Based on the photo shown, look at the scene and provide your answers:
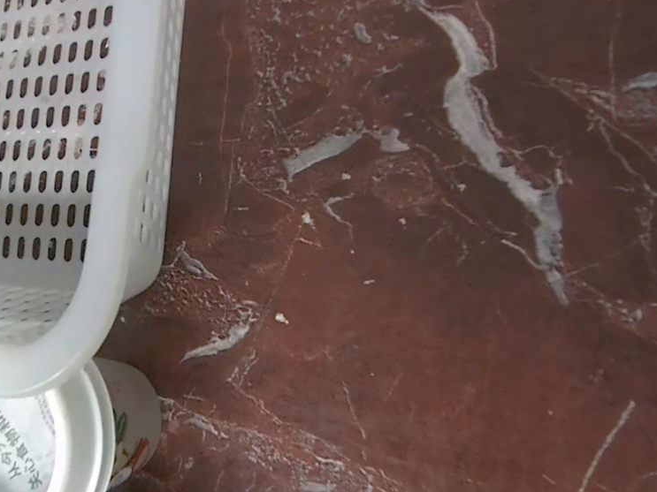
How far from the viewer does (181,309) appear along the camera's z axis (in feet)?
0.847

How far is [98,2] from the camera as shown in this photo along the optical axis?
0.283 m

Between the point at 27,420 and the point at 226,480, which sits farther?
the point at 226,480

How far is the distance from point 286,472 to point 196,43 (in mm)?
183

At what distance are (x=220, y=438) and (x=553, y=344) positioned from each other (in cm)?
12.8

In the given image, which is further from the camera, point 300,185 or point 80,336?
point 300,185

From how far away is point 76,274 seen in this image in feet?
0.863

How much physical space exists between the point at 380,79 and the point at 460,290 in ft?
0.280

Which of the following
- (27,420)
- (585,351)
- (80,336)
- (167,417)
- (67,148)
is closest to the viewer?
(80,336)

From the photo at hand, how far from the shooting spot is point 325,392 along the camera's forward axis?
0.243m

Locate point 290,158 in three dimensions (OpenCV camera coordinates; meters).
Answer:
(-0.019, -0.035, 0.260)

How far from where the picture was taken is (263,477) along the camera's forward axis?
242 millimetres

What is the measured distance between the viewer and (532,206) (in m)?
0.241

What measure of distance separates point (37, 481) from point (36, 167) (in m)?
0.151

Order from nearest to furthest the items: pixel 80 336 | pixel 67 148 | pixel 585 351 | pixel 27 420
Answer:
pixel 80 336 < pixel 27 420 < pixel 585 351 < pixel 67 148

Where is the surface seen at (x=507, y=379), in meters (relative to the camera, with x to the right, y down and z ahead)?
(0.058, 0.044, 0.234)

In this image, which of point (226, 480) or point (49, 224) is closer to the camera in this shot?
point (226, 480)

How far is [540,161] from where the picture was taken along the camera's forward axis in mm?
243

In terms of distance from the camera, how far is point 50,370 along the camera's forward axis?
151mm

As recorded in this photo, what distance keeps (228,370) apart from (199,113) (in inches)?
4.32

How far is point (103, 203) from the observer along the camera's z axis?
156 millimetres

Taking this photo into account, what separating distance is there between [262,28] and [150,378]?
0.156 m

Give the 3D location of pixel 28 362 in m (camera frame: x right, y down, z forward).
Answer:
(-0.084, 0.031, 0.152)
